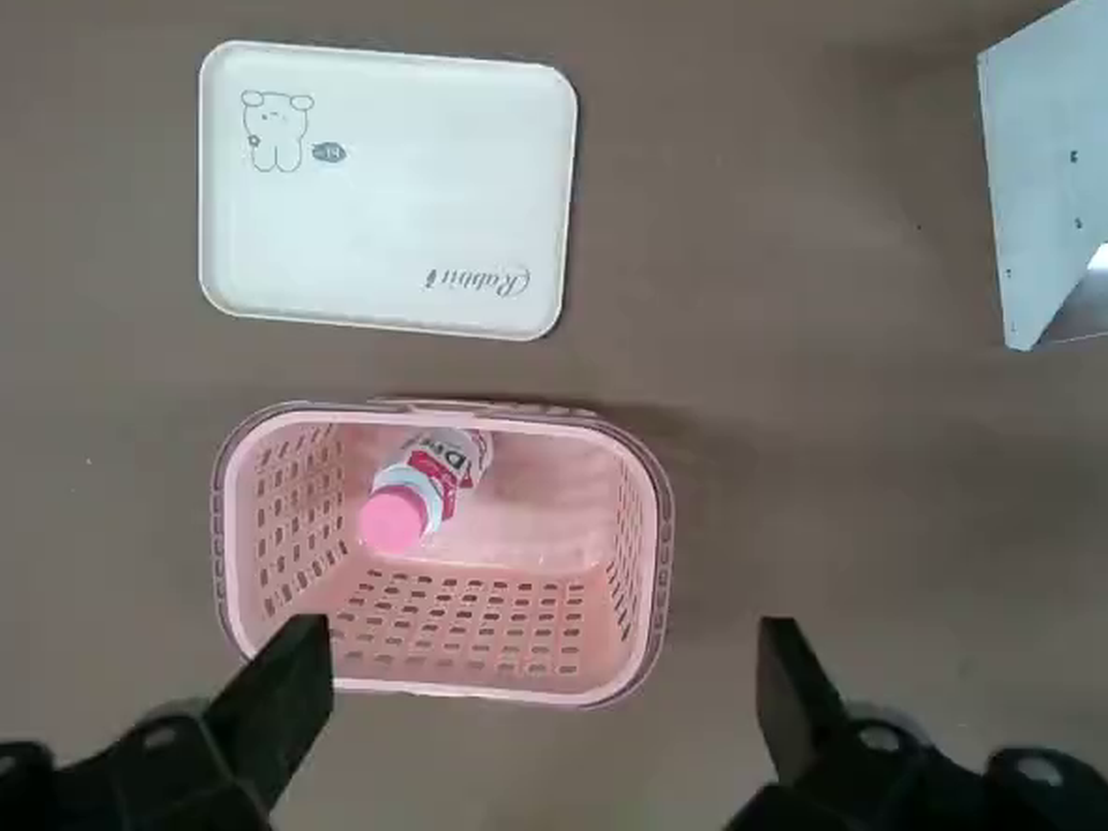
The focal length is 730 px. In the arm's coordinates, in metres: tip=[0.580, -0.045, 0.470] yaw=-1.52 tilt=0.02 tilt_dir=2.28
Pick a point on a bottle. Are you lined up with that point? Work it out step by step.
Bottle: at (440, 465)
Spot straight below the gripper: (595, 374)
Gap right in the image ≈ -0.102 m
Gap up in the image ≈ -0.045 m
Image right, in the arm's axes = (cos(yaw), sin(yaw)) = (cos(-1.52), sin(-1.52)) = (0.051, -0.999)
Image up, in the arm's axes = (-sin(yaw), cos(yaw)) = (0.999, 0.051)
Move = gap right × image right + gap up × image up = -0.102 × (0.051, -0.999) + (-0.045) × (0.999, 0.051) = (-0.050, 0.100) m
New position = tip + move = (0.580, -0.045) + (-0.050, 0.100) = (0.530, 0.055) m
Distance to move = √((-0.050)² + 0.100²) = 0.112 m
Lined up (within 0.02 m)? 0.112 ≥ 0.02, so no
